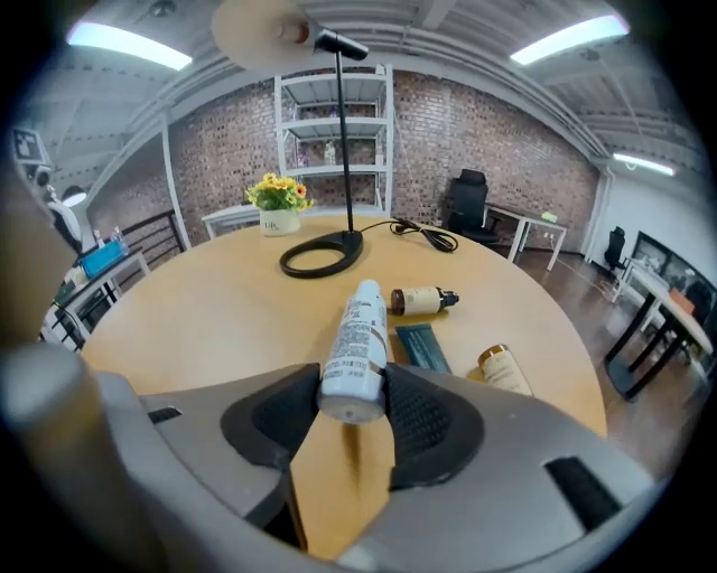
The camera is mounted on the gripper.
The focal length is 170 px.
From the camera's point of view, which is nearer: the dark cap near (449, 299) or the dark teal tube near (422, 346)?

dark teal tube

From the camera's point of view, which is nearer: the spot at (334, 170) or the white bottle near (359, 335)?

white bottle near (359, 335)

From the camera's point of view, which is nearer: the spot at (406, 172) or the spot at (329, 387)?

spot at (329, 387)

